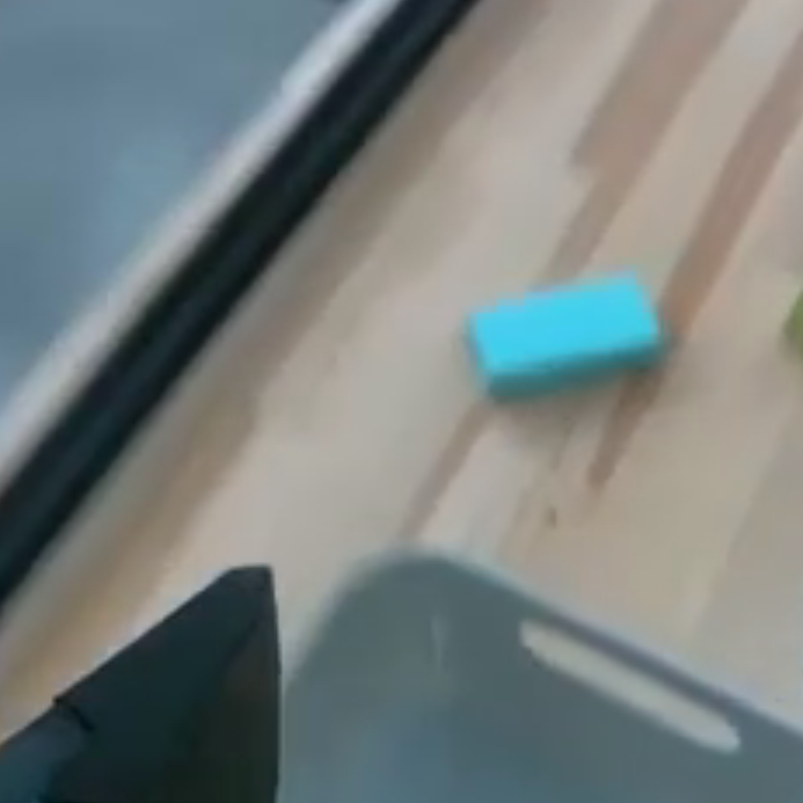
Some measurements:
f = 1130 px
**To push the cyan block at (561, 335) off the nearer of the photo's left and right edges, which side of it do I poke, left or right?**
left

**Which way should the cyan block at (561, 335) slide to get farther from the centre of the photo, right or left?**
right

